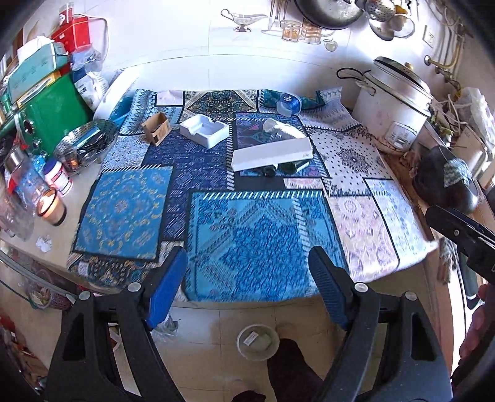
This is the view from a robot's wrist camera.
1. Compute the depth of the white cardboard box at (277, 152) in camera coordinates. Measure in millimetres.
345
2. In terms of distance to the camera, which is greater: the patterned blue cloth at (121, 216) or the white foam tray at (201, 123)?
white foam tray
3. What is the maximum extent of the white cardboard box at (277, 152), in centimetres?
15.5
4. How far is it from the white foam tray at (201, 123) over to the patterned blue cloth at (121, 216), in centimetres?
30.7
